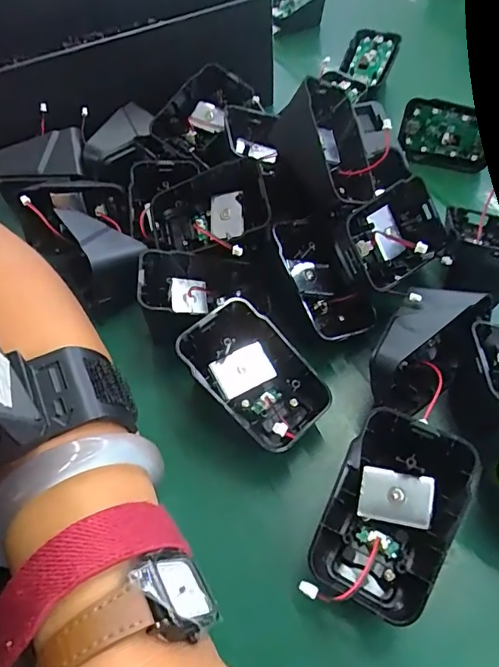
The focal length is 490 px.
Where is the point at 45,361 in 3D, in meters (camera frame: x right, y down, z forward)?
(-0.079, 0.011, 0.188)

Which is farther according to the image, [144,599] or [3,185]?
[3,185]

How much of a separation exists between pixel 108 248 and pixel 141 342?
55 mm

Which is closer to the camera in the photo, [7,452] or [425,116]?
[7,452]

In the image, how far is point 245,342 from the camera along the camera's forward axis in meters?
0.239

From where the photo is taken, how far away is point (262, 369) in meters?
0.246

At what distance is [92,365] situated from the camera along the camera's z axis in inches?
7.57

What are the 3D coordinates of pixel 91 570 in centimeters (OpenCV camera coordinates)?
(-4.6, 6.8, 14.0)

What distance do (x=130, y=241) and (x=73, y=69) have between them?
14.9 cm

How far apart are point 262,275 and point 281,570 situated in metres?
0.153

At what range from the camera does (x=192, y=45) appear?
1.214 feet

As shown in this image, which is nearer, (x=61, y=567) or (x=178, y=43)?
(x=61, y=567)

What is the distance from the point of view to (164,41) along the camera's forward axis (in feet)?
1.157

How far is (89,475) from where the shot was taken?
163 mm

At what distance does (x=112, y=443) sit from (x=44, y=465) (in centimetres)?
2.3

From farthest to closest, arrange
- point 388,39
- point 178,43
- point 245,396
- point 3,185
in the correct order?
1. point 388,39
2. point 178,43
3. point 3,185
4. point 245,396

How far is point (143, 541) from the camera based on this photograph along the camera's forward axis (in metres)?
0.153

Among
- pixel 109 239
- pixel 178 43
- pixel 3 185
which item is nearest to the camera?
pixel 109 239

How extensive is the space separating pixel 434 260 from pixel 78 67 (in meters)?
0.271

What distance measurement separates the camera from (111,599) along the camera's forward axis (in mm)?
139

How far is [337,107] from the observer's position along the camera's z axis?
274 millimetres

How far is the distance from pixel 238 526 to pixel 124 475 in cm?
6.9

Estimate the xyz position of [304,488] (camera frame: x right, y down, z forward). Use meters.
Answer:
(0.026, 0.072, 0.226)
